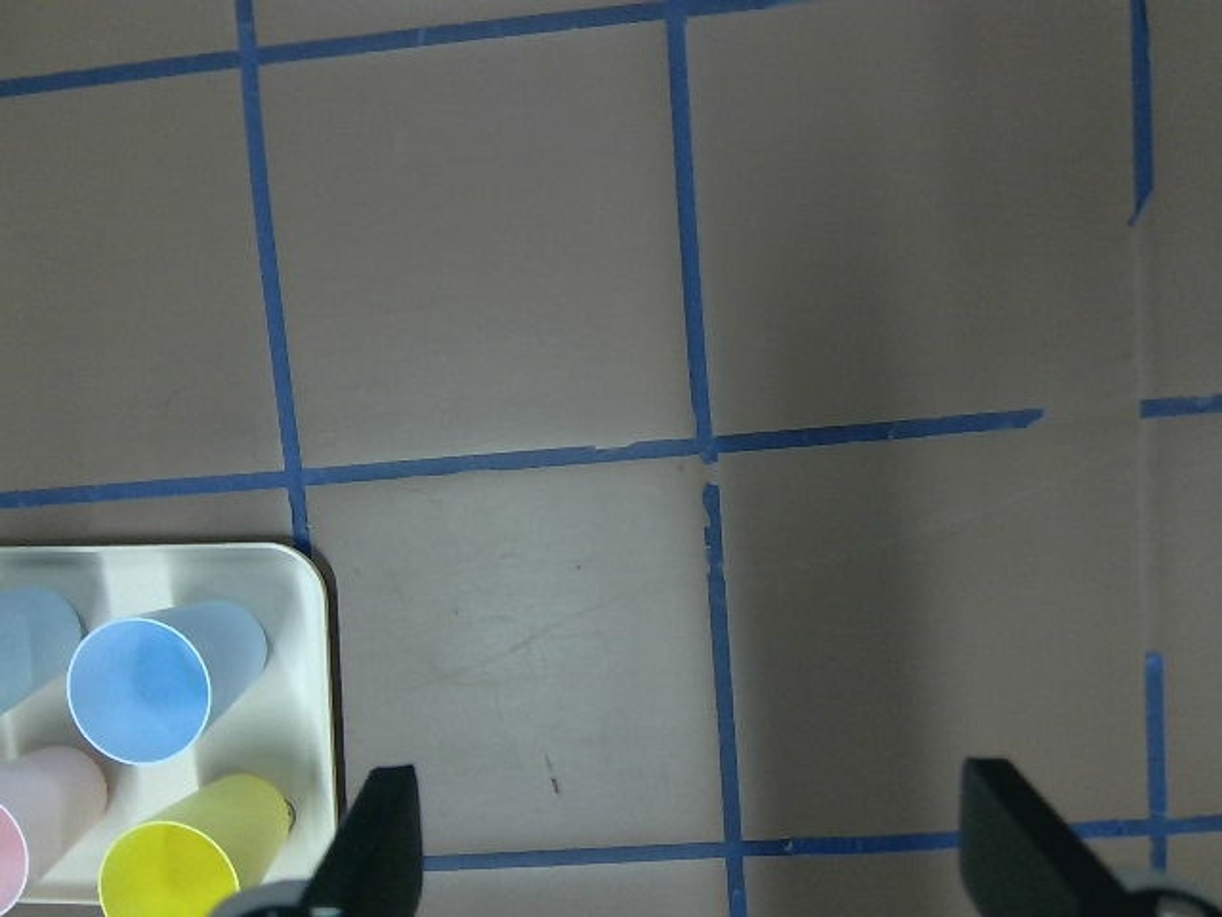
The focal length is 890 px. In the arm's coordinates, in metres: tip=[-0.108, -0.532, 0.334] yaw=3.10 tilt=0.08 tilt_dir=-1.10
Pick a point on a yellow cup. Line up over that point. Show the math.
Yellow cup: pixel (205, 849)
Going straight down, the gripper lands at: (668, 537)
Error right in the picture ≈ -0.264 m
Error up in the picture ≈ -0.169 m
Picture right, in the arm's axes = (cos(yaw), sin(yaw)) = (cos(3.10), sin(3.10)) = (-0.999, 0.042)
Picture up, in the arm's axes = (-sin(yaw), cos(yaw)) = (-0.042, -0.999)
Move = error right · picture right + error up · picture up = -0.264 · (-0.999, 0.042) + (-0.169) · (-0.042, -0.999) = (0.271, 0.158) m
Target = tip + move = (-0.108, -0.532) + (0.271, 0.158) = (0.163, -0.374) m
Length of the move = √(0.271² + 0.158²) = 0.314 m
Lined up before moving (within 0.02 m)? 0.314 ≥ 0.02, so no
